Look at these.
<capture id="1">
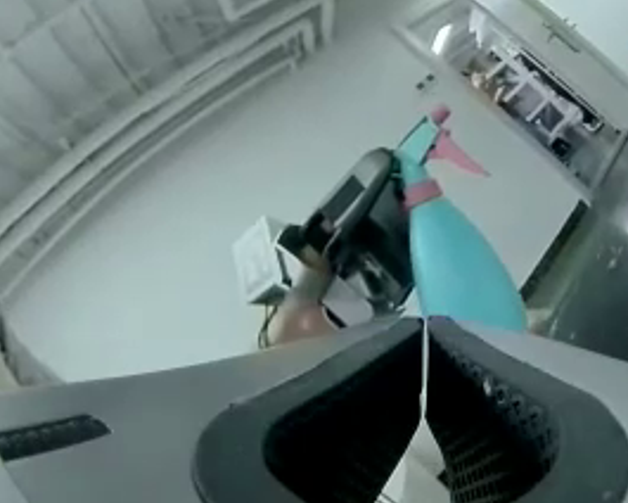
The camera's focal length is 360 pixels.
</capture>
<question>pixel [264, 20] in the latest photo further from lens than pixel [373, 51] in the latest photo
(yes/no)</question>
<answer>No.</answer>
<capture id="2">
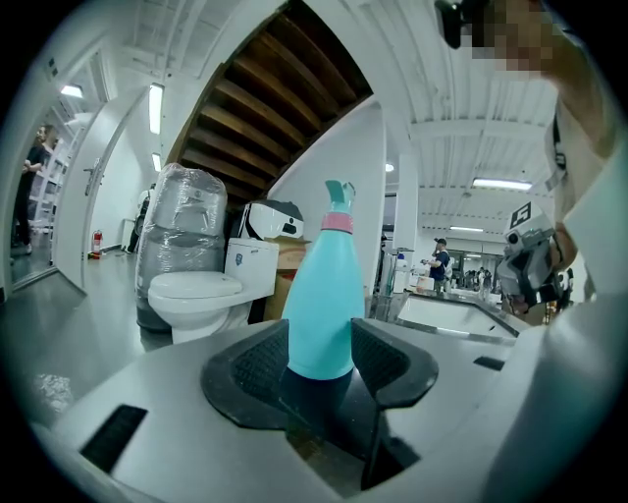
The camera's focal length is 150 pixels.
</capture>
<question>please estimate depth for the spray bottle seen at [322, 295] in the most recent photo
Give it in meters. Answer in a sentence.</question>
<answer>Its depth is about 0.10 m.</answer>
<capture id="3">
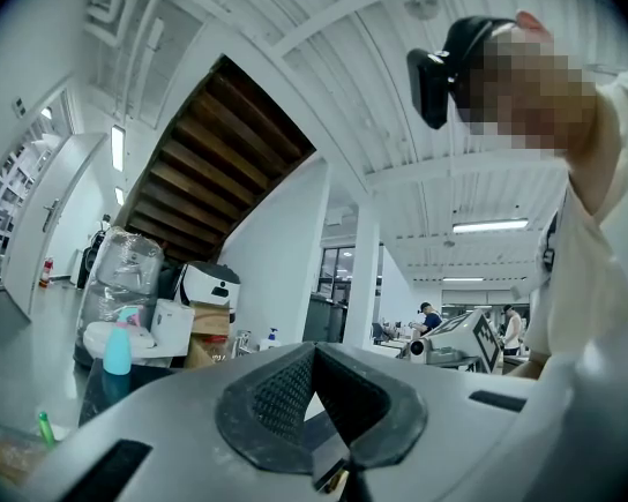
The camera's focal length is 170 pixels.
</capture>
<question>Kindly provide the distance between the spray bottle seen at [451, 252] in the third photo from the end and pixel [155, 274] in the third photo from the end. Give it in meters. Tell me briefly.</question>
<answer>About 2.21 m.</answer>
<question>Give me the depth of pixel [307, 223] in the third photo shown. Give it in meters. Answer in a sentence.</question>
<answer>It's 1.58 m away.</answer>
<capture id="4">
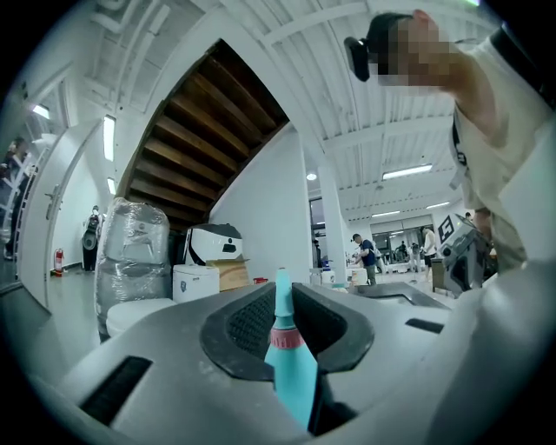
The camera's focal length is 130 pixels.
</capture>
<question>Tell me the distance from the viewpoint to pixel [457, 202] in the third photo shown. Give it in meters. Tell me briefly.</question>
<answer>2.09 m from the camera.</answer>
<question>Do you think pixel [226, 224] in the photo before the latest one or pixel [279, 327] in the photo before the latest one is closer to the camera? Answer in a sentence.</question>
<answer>Pixel [279, 327] in the photo before the latest one sits closer.</answer>
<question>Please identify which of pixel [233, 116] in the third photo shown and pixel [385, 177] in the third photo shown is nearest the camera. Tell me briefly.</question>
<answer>Looks like pixel [233, 116] in the third photo shown.</answer>
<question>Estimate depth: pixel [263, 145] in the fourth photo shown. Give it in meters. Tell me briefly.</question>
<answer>Estimated at 1.63 m.</answer>
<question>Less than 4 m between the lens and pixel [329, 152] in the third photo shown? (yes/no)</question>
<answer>Yes.</answer>
